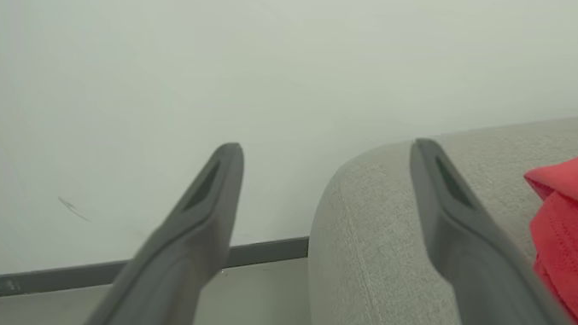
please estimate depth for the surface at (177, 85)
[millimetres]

That's 693 millimetres.

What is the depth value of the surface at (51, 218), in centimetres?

Roughly 79.8 centimetres from the viewpoint.

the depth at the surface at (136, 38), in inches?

25.8 inches, roughly.

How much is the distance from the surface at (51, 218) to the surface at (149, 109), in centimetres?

About 30.0 centimetres apart.

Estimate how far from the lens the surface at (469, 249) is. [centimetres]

Around 8.3 centimetres.

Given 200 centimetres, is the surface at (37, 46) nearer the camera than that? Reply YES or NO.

YES.

